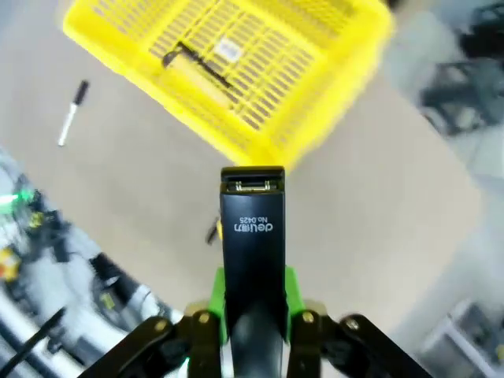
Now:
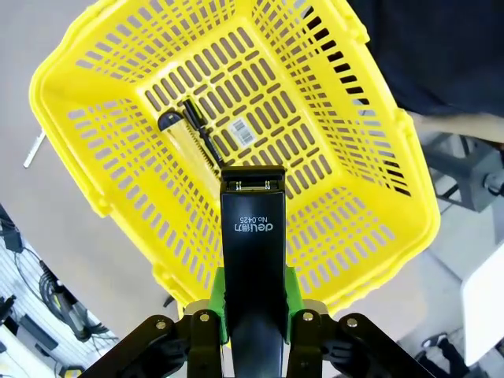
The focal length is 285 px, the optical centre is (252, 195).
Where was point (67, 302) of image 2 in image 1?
[119, 299]
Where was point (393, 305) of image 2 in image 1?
[439, 187]
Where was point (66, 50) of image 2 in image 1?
out of view
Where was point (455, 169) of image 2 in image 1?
[463, 91]
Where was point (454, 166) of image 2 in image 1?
[461, 88]
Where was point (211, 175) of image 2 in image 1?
[214, 89]
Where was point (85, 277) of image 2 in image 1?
[126, 236]
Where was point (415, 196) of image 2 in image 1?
[358, 4]
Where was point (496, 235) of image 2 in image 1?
out of view
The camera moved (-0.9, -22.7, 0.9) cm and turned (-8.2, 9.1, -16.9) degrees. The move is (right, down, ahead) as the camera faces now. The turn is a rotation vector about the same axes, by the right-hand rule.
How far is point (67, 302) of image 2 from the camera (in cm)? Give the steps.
Match in image 1: (119, 299)
Lens distortion: too large to triangulate
Estimated depth: about 59.3 cm
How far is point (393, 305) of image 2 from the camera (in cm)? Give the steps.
Match in image 1: (439, 187)
Lens distortion: too large to triangulate
Estimated depth: about 52.9 cm
